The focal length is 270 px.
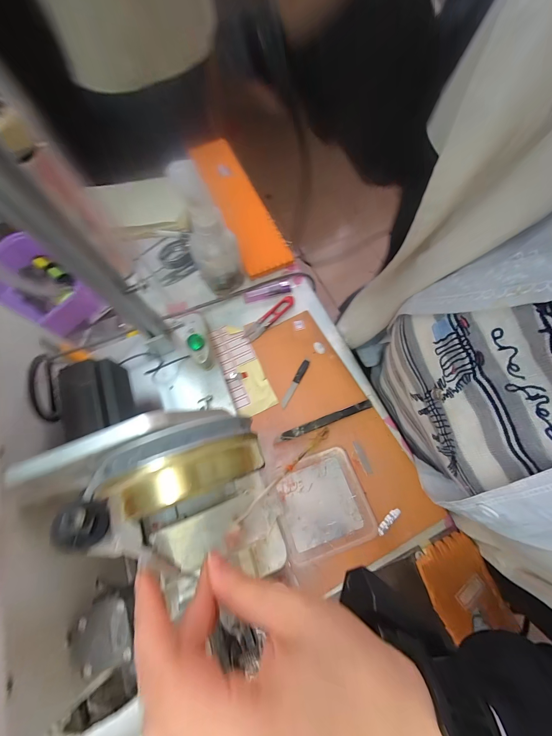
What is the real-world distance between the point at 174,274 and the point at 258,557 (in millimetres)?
428

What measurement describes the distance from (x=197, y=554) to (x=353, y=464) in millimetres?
208

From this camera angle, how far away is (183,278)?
45.7 centimetres

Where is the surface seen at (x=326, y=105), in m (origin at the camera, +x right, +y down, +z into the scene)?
(0.051, -0.264, 0.272)

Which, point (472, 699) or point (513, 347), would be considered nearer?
point (472, 699)

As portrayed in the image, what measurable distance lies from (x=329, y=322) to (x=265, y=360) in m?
0.117

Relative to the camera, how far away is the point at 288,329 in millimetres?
414

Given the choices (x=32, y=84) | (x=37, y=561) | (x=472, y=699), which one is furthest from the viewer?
(x=32, y=84)

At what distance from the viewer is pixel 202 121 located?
641mm

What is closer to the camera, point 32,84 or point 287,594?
point 287,594

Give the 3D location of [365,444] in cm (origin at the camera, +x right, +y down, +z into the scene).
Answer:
(11.5, 9.9, 34.9)

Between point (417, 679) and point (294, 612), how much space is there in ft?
0.224

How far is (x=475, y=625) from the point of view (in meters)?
0.275

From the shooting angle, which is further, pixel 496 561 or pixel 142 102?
pixel 142 102

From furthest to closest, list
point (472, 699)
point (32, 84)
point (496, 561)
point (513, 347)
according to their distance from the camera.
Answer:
point (32, 84), point (496, 561), point (513, 347), point (472, 699)

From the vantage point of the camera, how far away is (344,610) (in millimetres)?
153

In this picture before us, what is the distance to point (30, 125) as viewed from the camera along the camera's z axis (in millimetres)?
516

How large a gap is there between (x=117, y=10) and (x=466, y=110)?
40.8cm

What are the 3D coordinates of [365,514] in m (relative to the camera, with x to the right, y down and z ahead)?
(0.105, 0.173, 0.320)

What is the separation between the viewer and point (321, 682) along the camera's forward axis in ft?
0.362

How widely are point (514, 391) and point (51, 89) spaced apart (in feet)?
2.720

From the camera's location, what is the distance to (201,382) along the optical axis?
373 mm

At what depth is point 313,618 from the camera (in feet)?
0.446
